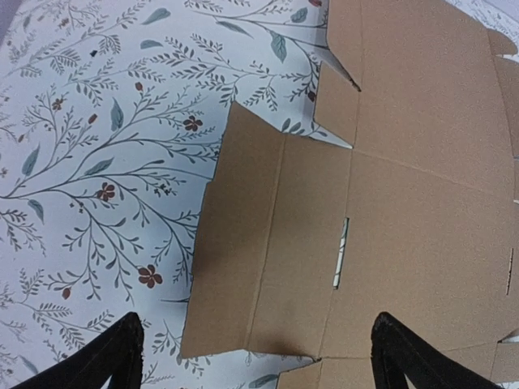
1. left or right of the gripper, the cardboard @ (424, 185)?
right
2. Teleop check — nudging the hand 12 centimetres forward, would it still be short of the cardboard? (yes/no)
Yes
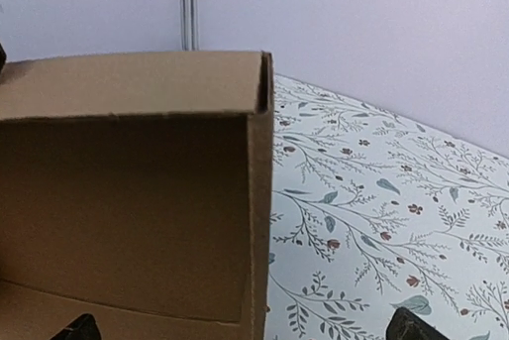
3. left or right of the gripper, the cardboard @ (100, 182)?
left
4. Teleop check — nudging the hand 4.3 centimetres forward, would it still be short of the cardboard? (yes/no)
Yes
